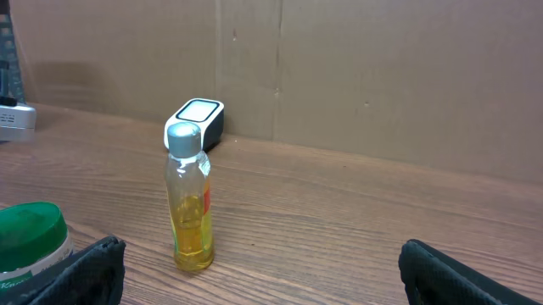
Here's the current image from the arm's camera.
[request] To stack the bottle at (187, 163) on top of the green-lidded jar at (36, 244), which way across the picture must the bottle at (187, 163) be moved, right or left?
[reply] left
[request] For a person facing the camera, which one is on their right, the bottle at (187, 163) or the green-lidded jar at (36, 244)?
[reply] the green-lidded jar
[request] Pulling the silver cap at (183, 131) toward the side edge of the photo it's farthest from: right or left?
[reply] right
